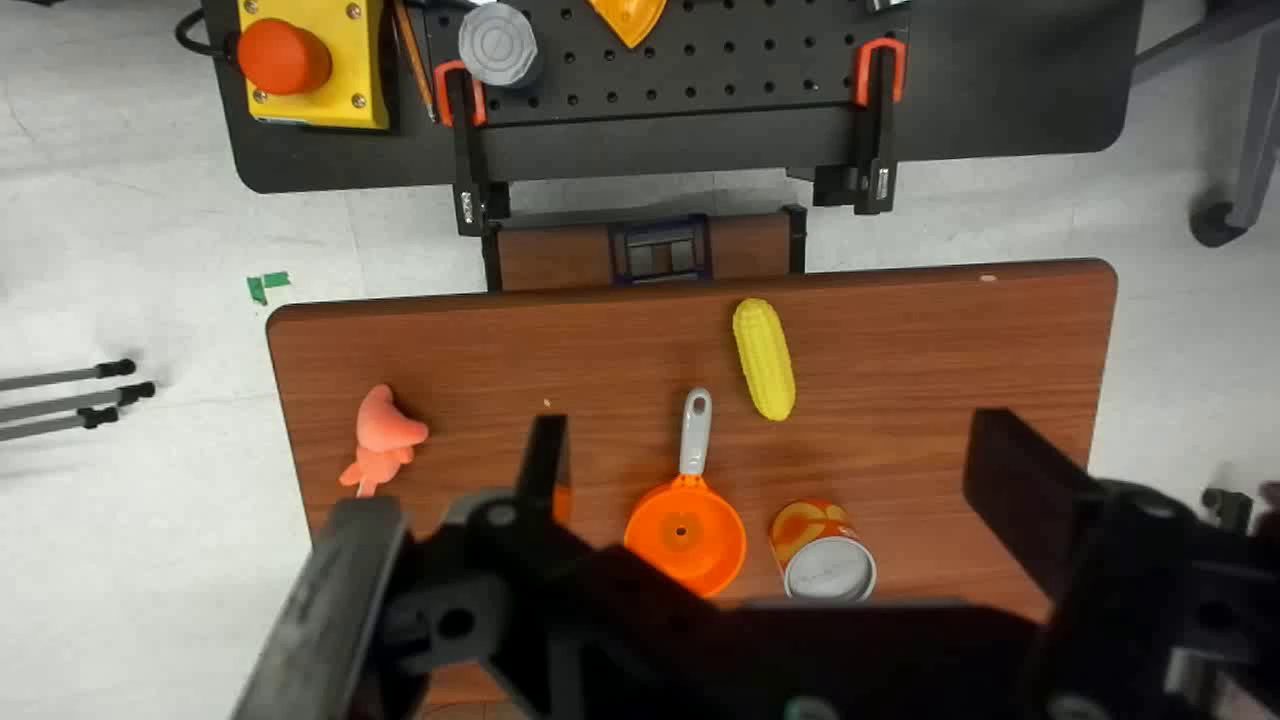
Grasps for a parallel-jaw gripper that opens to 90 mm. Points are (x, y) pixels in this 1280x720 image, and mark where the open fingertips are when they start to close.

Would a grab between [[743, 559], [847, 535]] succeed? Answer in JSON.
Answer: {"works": false, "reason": "finger_hits_object"}

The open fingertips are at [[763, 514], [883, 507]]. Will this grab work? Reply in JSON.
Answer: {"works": false, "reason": "slips"}

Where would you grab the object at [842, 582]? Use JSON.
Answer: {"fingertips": [[769, 560], [864, 525]]}

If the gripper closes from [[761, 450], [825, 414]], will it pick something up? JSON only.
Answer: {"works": false, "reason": "misses"}

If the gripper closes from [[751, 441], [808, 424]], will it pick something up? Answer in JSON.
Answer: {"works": false, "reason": "misses"}

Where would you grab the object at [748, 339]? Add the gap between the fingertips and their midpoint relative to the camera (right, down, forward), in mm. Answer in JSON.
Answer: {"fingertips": [[725, 364], [798, 346]], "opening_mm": 52, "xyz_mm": [82, -5, 512]}

